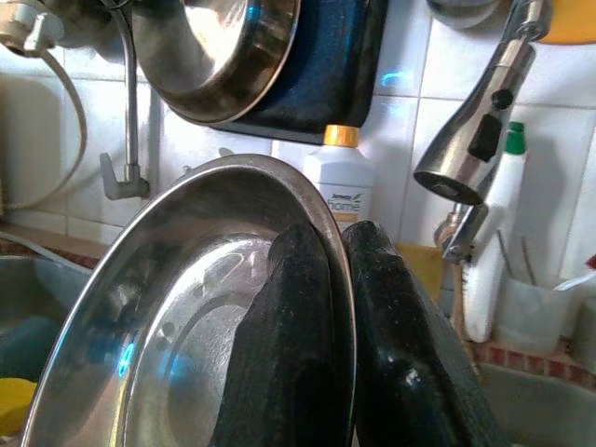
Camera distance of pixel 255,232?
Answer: 16.4 cm
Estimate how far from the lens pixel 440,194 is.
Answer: 27.4 cm
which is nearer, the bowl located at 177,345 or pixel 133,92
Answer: The bowl located at 177,345
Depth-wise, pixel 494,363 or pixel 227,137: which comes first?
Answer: Pixel 494,363
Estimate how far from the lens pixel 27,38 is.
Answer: 37.7 cm
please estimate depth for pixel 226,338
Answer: 15.8 cm
